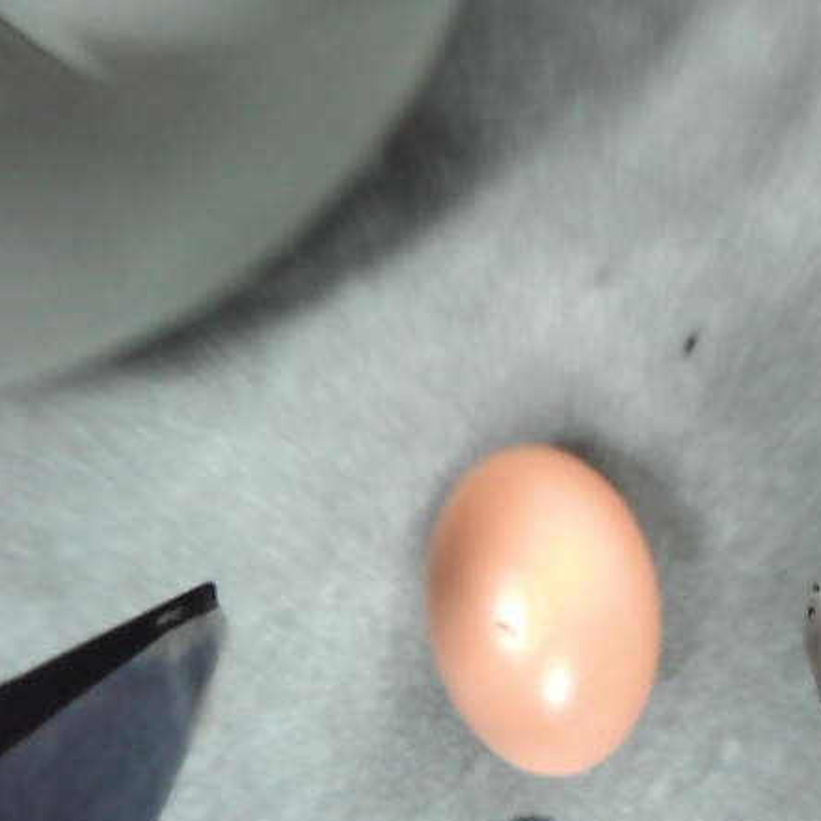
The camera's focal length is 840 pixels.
camera-to-egg at [544, 604] distance - 14.9cm
sideways move to the egg at [544, 604] - 0.5cm right
